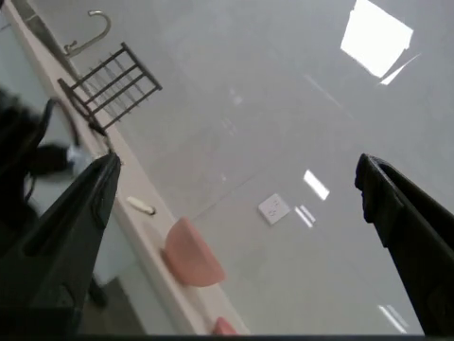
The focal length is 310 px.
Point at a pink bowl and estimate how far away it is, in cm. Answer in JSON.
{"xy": [194, 265], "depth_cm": 54.2}
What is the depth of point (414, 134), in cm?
115.7
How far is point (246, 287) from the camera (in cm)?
104.0
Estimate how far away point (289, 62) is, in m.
1.383
